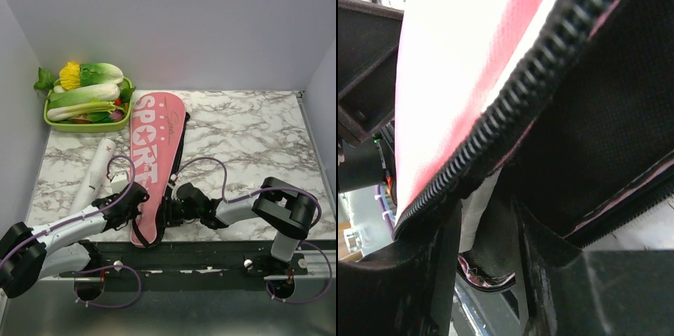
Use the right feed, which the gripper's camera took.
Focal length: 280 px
Tell me the distance from the viewpoint to pixel <556, 260>.
[a] 3 inches
[b] 5 inches

[a] 3 inches

What's the length of the vector from the black zipper located at <509, 119> to pixel <453, 239>?
[a] 6 inches
[b] 3 inches

[b] 3 inches

the depth at pixel <453, 239>?
[a] 7 inches
[b] 5 inches

[b] 5 inches

How far away does pixel <436, 17> sit from the point where this was shot?
[a] 2 inches
[b] 3 inches

[b] 3 inches

Work out how far pixel <409, 164> is from the camera's viewpoint.
[a] 4 inches
[b] 2 inches

[a] 4 inches

How far does the camera sit from pixel <360, 35>?
[a] 5 inches
[b] 3 inches
[c] 2 inches

[a] 5 inches

Let me know the depth of pixel <470, 323>.
[a] 32 inches
[b] 21 inches
[c] 10 inches
[d] 15 inches

[c] 10 inches

Please determine how far apart pixel <649, 260> and pixel <436, 17> are.
[a] 2 inches
[b] 7 inches
[c] 5 inches
[d] 3 inches

[d] 3 inches

